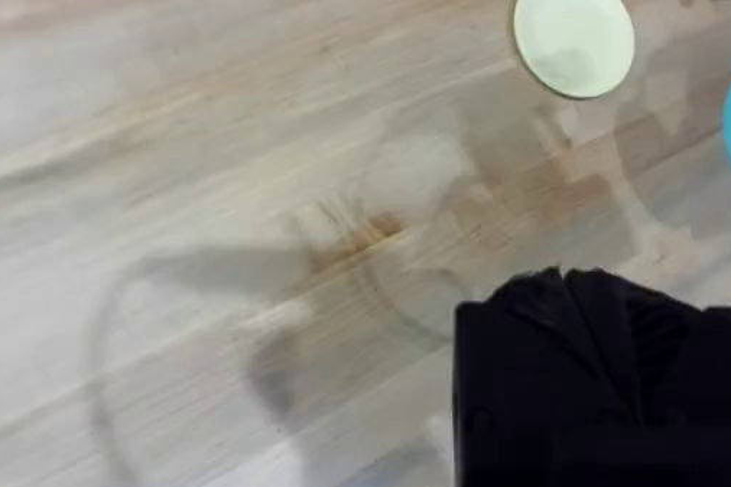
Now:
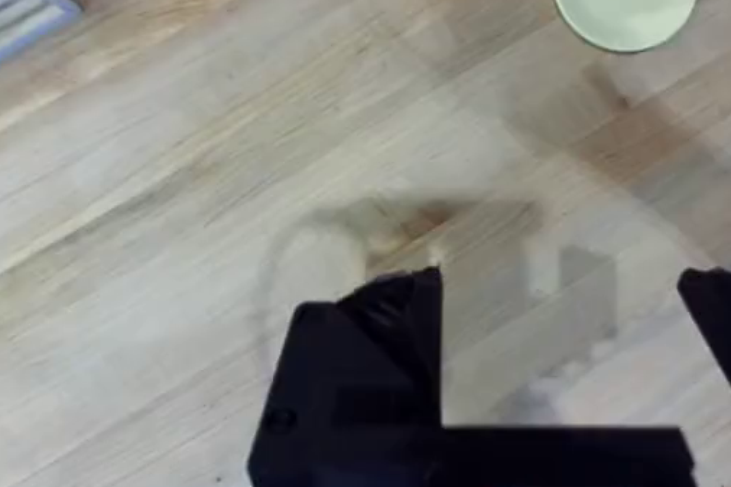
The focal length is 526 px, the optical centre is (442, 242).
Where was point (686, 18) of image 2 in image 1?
[625, 75]
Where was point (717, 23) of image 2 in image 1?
[646, 86]
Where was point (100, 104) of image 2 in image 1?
[5, 53]
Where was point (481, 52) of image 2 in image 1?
[444, 74]
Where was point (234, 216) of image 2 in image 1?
[161, 201]
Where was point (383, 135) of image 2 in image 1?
[339, 138]
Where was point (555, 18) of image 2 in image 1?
[513, 55]
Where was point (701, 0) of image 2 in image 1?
[635, 65]
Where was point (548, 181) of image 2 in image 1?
[497, 205]
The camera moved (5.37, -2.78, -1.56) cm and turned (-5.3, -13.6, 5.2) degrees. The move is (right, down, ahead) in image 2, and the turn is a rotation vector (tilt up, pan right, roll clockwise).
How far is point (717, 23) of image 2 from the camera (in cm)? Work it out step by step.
Match in image 1: (646, 86)
Lens distortion: small
Corrected for the turn = (646, 86) rotated by (5.3, 13.6, -5.2) degrees = (798, -22)
Shift in x = 798 - 717 = 81 px
Pixels from centre = 798 - 442 = 356 px
Depth = (focal length × move right - pixels from centre × move ahead) / shift = (526 × 5.37 - 356 × (-1.56)) / 81 = (2824.62 - (-555.36)) / 81 = 3379.98 / 81 = 41.7 cm
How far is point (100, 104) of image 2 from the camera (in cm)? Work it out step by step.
Match in image 1: (5, 53)
Lens distortion: small
Corrected for the turn = (5, 53) rotated by (5.3, 13.6, -5.2) degrees = (160, 60)
Shift in x = 160 - 100 = 60 px
Pixels from centre = 160 - 442 = -282 px
Depth = (focal length × move right - pixels from centre × move ahead) / shift = (526 × 5.37 - (-282) × (-1.56)) / 60 = (2824.62 - 439.92) / 60 = 2384.7 / 60 = 39.7 cm
